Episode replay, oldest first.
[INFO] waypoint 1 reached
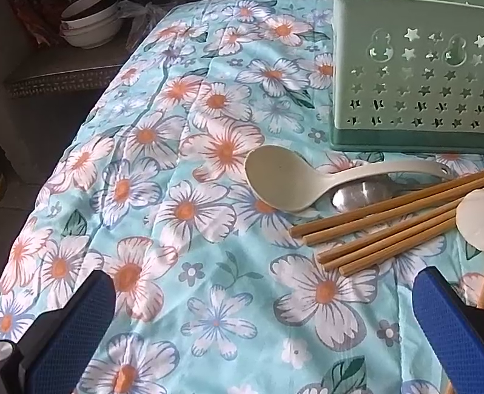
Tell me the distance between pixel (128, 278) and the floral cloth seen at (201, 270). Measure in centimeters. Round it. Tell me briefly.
I'd say 5 cm.
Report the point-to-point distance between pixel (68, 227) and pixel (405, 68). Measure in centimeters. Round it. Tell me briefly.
Approximately 29 cm.
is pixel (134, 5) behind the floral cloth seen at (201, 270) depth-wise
yep
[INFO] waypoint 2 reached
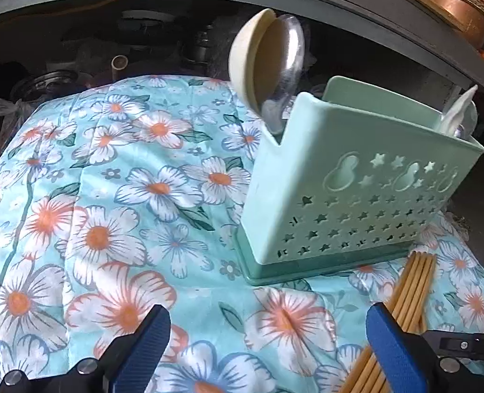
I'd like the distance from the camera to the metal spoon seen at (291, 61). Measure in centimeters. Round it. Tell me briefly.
Roughly 14 cm.
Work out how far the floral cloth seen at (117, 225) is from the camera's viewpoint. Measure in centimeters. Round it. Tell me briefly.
19 cm or so.
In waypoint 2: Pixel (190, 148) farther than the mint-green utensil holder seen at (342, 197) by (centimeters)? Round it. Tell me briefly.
Pixel (190, 148) is farther by 13 cm.
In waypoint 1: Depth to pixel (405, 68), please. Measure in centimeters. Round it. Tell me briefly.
Roughly 25 cm.
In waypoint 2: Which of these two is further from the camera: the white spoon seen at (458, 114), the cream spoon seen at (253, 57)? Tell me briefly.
Probably the white spoon.
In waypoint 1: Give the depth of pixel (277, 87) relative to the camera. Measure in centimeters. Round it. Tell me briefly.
36 cm, roughly.
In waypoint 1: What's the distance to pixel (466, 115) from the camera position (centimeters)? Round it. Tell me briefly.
The depth is 27 cm.
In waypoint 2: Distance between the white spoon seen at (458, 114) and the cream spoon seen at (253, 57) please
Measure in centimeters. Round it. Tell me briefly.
About 18 cm, straight-line.
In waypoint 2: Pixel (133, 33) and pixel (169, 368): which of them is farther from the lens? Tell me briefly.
Farther: pixel (133, 33)
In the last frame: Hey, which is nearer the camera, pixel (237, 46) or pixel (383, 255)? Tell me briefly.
It's pixel (237, 46).
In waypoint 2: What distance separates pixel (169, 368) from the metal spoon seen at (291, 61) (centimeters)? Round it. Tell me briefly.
About 18 cm.
